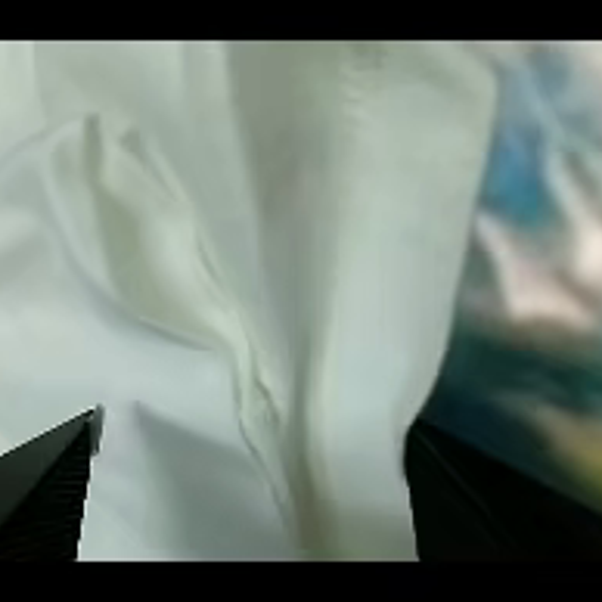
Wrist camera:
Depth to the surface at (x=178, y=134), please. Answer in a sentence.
Relative to the camera, the surface at (x=178, y=134) sits at a depth of 20.5 centimetres.
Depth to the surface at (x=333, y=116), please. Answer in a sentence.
Relative to the camera, the surface at (x=333, y=116) sits at a depth of 17.6 centimetres.
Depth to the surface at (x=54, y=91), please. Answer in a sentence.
Relative to the camera, the surface at (x=54, y=91) sits at a depth of 23.1 centimetres.
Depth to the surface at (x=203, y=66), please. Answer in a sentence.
Relative to the camera, the surface at (x=203, y=66) sits at a depth of 19.5 centimetres.
